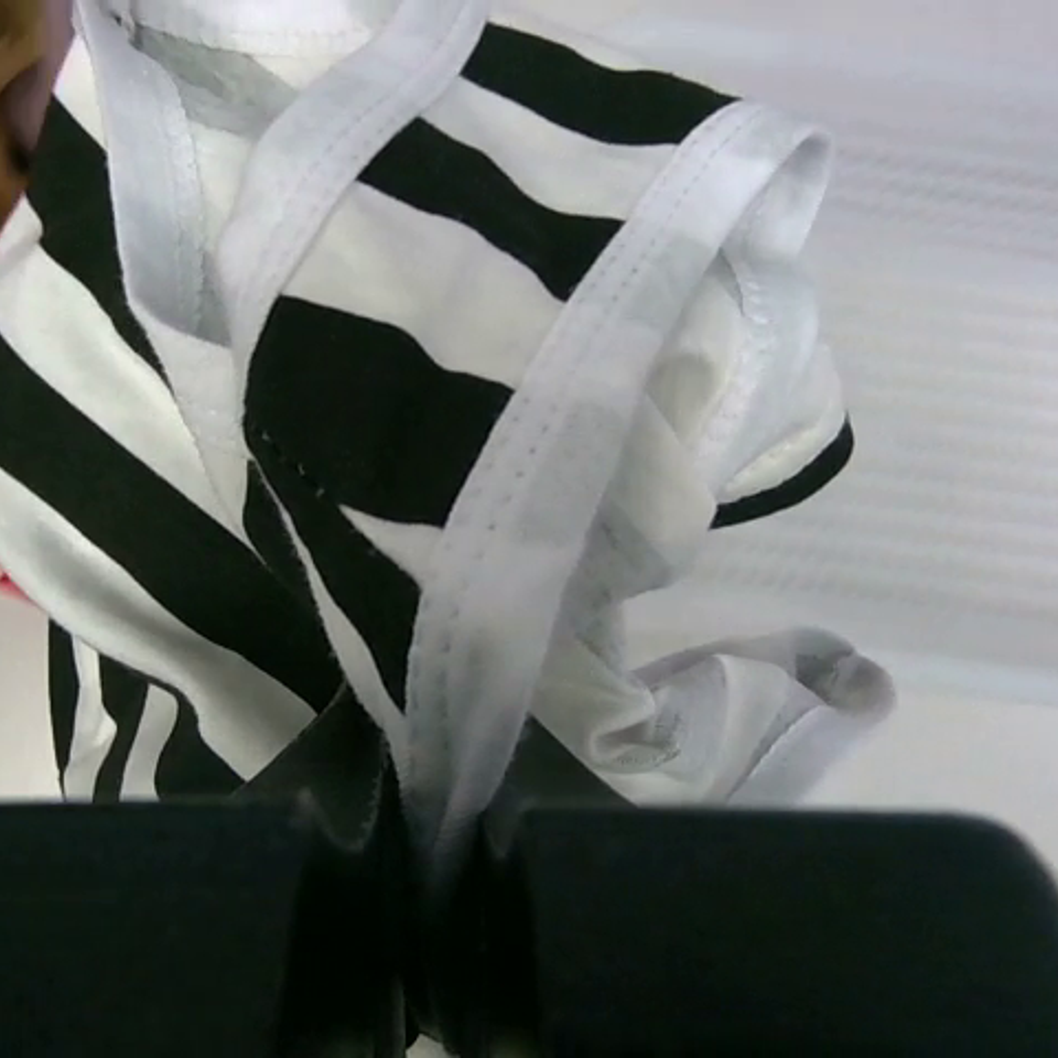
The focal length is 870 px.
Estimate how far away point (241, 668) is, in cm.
14.6
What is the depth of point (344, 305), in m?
0.13
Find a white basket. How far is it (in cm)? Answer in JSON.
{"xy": [975, 247], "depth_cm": 44.2}
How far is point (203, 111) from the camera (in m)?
0.16
